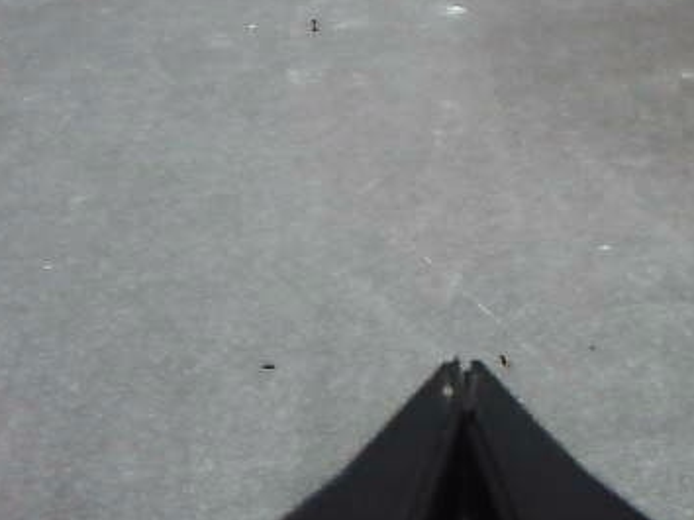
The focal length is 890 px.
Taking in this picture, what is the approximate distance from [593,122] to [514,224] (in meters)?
0.08

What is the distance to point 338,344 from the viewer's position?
0.939 ft

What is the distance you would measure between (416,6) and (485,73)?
85 mm

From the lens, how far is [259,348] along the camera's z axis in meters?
0.29

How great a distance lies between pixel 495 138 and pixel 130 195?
5.83 inches

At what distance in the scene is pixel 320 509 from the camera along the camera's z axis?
90 millimetres

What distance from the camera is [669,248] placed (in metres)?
0.31

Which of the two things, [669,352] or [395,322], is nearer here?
[669,352]

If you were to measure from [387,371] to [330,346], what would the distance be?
0.02 m

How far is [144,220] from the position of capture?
0.35 meters

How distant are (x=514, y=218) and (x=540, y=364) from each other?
0.07 meters

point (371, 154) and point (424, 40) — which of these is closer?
point (371, 154)

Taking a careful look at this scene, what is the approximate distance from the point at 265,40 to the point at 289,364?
230 millimetres

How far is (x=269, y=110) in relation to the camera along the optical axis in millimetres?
402

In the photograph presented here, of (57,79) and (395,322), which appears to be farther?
(57,79)

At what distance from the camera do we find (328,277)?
0.31 metres

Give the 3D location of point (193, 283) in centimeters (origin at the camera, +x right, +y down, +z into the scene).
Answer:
(-5.2, 0.8, 31.6)

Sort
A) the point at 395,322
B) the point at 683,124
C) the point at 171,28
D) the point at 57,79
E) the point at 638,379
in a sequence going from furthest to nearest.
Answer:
the point at 171,28
the point at 57,79
the point at 683,124
the point at 395,322
the point at 638,379

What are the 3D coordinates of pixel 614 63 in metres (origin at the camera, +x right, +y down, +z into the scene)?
(0.128, -0.094, 0.413)

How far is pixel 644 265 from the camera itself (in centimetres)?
30.0

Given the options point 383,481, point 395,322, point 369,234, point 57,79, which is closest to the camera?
point 383,481

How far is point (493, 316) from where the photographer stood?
28.8 centimetres

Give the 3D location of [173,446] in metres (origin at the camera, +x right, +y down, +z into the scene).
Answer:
(-0.048, 0.052, 0.263)
